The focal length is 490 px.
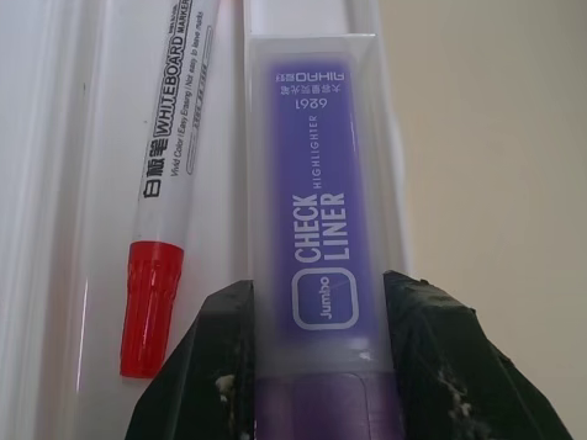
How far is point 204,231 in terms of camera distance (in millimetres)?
125

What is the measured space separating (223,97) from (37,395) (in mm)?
90

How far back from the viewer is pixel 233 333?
0.074 metres

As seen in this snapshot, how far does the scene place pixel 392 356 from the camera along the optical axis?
3.32 inches

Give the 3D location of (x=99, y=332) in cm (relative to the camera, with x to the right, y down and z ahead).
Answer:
(-4.7, 2.7, 11.3)

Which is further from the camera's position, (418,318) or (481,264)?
(481,264)

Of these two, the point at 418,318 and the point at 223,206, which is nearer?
the point at 418,318

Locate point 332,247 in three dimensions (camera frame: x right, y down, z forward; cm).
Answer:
(0.7, 0.5, 8.9)

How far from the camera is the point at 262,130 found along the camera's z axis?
101 mm

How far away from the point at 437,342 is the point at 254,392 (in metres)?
0.031

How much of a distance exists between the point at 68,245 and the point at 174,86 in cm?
5.2

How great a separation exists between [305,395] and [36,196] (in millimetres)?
82

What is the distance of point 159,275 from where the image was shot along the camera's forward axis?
11.6 cm

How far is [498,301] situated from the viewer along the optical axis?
0.128 m

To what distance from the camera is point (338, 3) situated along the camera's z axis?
0.155 metres

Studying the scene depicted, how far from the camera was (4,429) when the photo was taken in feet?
0.318

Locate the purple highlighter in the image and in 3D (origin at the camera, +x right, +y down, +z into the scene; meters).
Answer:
(320, 237), at (0.005, 0.003, 0.090)
